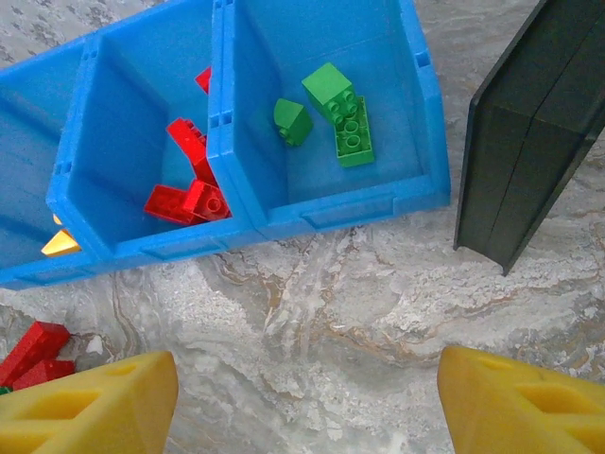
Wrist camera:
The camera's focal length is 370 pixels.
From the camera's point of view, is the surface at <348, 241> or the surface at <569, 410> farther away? the surface at <348, 241>
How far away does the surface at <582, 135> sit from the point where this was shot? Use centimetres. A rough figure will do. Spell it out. thirteen centimetres
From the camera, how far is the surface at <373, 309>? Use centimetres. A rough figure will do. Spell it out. thirty centimetres
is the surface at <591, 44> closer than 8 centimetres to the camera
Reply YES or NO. NO
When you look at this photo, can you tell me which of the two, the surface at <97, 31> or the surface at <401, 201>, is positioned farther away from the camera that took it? the surface at <97, 31>
